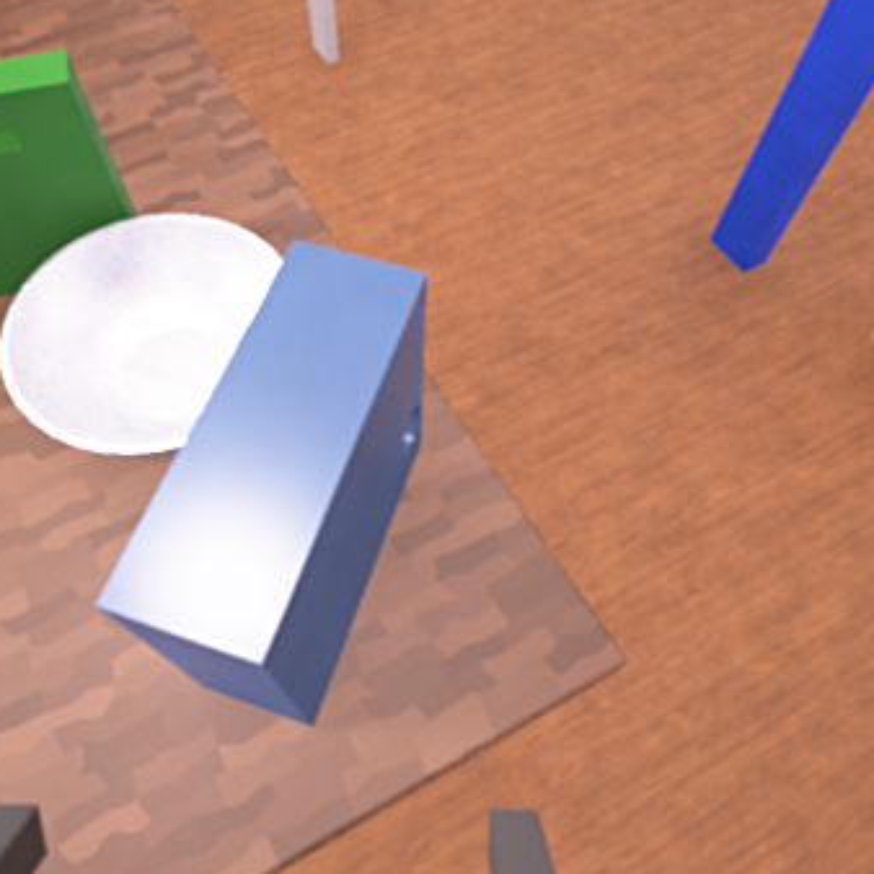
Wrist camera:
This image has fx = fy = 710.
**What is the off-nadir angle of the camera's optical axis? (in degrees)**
31 deg.

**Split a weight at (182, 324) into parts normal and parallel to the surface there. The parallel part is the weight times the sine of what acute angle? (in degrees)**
5 deg.

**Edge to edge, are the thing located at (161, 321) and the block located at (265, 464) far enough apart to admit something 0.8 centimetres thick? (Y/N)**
Y.

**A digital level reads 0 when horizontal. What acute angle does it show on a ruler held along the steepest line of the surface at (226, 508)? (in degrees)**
0 deg.

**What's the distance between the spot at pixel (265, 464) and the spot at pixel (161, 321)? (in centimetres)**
22.7 centimetres.

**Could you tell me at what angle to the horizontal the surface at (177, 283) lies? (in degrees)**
42 deg.

